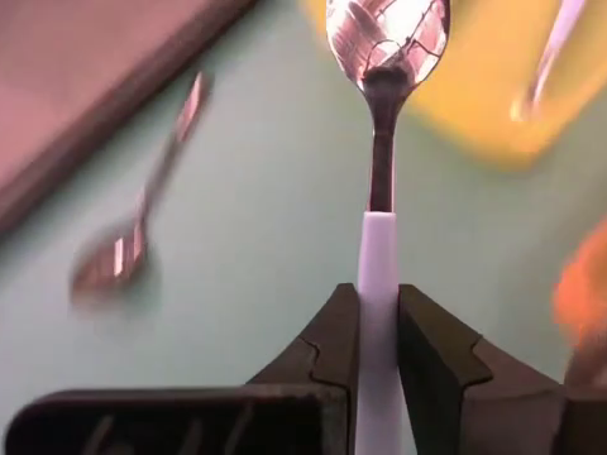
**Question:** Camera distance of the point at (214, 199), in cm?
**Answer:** 28.4 cm.

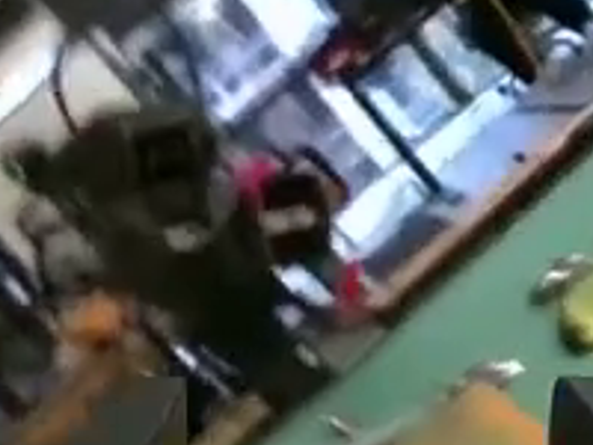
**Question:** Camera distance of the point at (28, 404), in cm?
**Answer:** 216.0 cm.

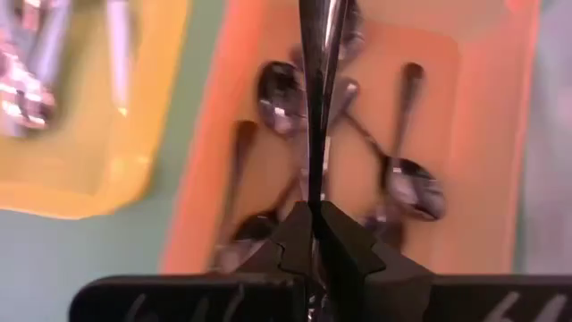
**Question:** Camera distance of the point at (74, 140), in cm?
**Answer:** 25.4 cm.

